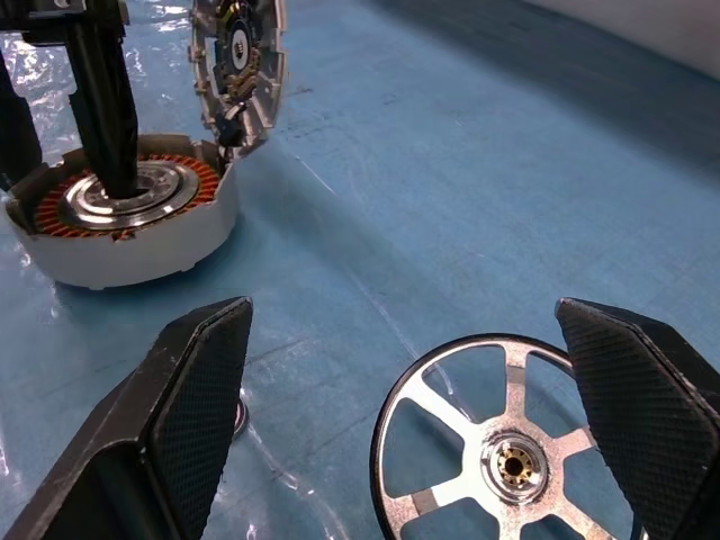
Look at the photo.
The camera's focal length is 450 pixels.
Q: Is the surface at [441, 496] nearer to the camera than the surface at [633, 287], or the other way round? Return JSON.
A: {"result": "surface at [441, 496]"}
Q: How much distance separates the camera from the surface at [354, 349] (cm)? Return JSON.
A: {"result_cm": 18.7}
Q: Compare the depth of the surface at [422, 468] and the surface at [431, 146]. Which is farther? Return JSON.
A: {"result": "surface at [431, 146]"}
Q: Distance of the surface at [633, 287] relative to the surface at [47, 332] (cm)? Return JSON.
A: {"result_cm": 27.6}
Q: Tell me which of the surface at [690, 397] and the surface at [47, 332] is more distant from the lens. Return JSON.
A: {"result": "surface at [47, 332]"}
